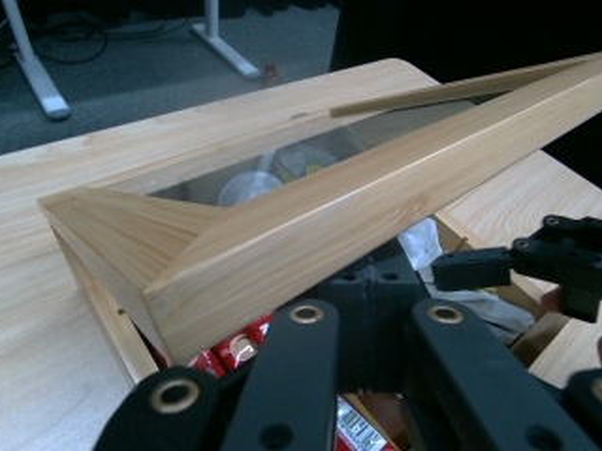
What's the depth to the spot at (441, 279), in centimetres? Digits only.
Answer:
22.6
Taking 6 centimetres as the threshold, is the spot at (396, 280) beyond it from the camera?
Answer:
yes
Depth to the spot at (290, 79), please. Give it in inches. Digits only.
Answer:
72.1
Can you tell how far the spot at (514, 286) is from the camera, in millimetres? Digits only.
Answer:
261
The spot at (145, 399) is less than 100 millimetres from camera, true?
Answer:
yes
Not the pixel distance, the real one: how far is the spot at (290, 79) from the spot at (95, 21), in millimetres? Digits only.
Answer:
920
